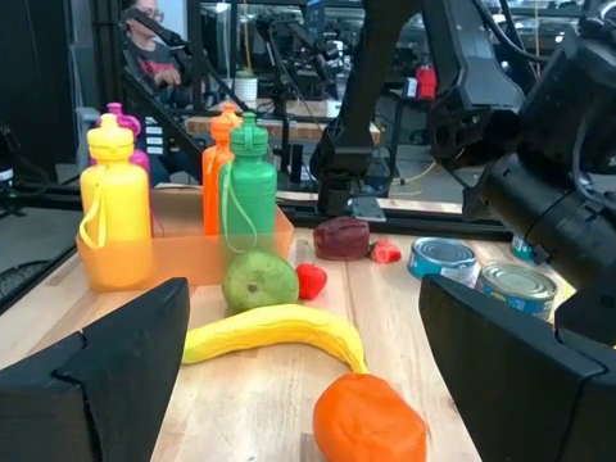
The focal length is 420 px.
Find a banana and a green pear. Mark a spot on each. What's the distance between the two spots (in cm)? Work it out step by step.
Banana: at (290, 322), depth ~ 39.8 cm
Green pear: at (261, 284), depth ~ 42.0 cm
Gap across the image ~ 4.4 cm
Depth gap = 42.0 - 39.8 = 2.2 cm
Total distance = sqrt(gap across the image**2 + depth gap**2) = sqrt(4.4**2 + 2.2**2) = 4.9 cm
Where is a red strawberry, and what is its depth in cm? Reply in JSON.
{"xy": [312, 276], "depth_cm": 48.8}
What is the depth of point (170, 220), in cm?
68.1
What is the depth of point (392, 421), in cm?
25.5
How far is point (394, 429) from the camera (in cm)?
25.1
